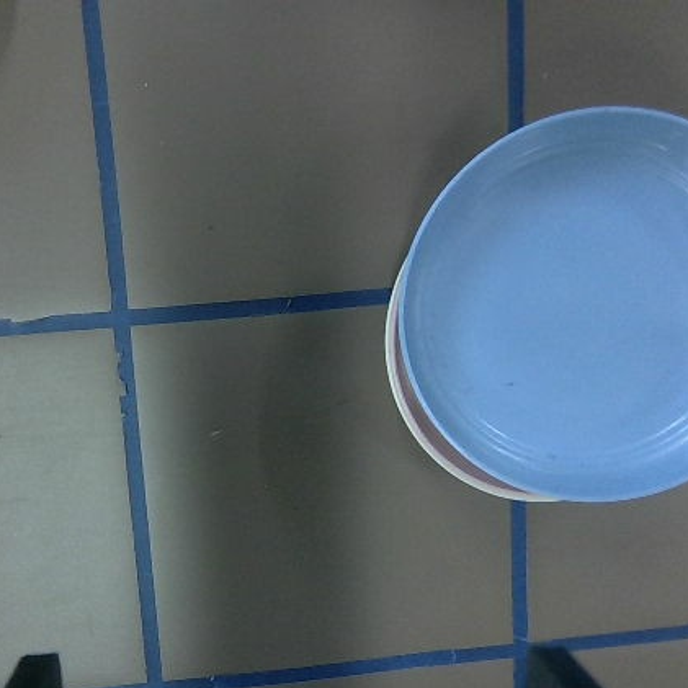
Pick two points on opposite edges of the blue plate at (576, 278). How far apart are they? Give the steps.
Real span ~ 22.0 cm
Edges: (573, 111), (573, 499)
Span in pixels = 499 - 111 = 388 px
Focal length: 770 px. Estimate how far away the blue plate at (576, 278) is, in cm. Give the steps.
Distance from the camera = focal length * real span / span in pixels = 770 * 22.0 / 388 = 43.7 cm
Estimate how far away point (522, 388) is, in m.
0.469
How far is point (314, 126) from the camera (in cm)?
44.4
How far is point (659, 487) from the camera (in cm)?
44.4
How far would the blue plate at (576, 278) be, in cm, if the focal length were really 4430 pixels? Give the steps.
Distance from the camera = focal length * real span / span in pixels = 4430 * 22.0 / 388 = 251.2 cm
